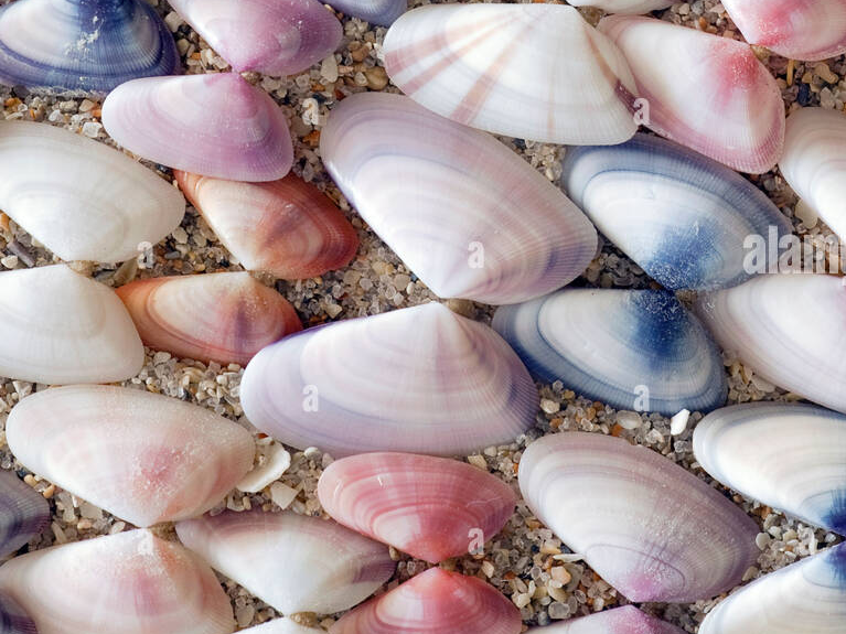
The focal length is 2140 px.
(1) Camera distance of the spot at pixel x=361, y=95? Use centimeters.
Solution: About 19.6 centimetres
(2) If you stretched a string from the spot at pixel x=313, y=109 straight to the white shell seen at x=514, y=71, how long would it be? Use centimeters.
Solution: About 1.9 centimetres
(3) What distance is the pink shell seen at x=417, y=503 from the camera at? Use centimeters.
Solution: About 19.1 centimetres
(4) From the camera, how far is the blue-tinted shell seen at x=676, y=213? Use centimeters.
Solution: About 19.3 centimetres
(5) Guess how far the white shell seen at x=514, y=71 is from the lens. Use centimeters.
Solution: About 19.1 centimetres
(6) How far is the blue-tinted shell seen at x=676, y=213 located from the pink shell seen at x=417, y=503? Use centimeters.
Solution: About 3.5 centimetres
(7) Estimate how far from the lens the spot at pixel x=108, y=169 is. Use centimeters.
Solution: About 19.3 centimetres
